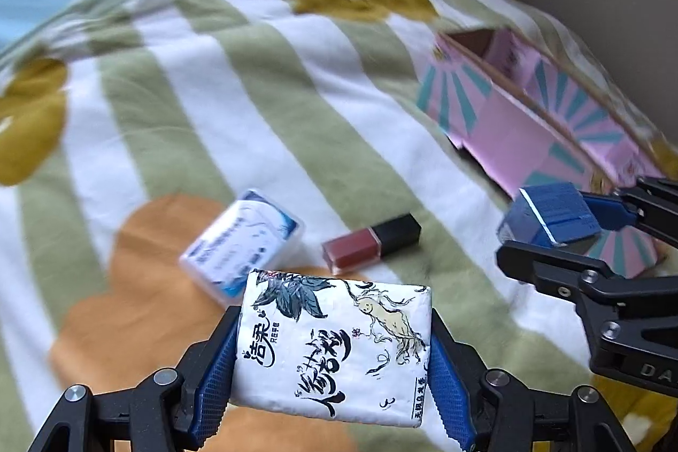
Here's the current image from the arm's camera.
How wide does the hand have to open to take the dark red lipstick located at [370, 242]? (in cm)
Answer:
2.9 cm
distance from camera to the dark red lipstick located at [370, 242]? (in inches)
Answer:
10.3 in
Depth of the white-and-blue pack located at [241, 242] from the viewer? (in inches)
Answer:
9.1 in
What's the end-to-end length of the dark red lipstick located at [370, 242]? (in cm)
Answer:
8.5 cm
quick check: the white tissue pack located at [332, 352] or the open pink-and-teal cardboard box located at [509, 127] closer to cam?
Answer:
The white tissue pack
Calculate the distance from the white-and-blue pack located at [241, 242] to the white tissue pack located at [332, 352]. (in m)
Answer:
0.155 m
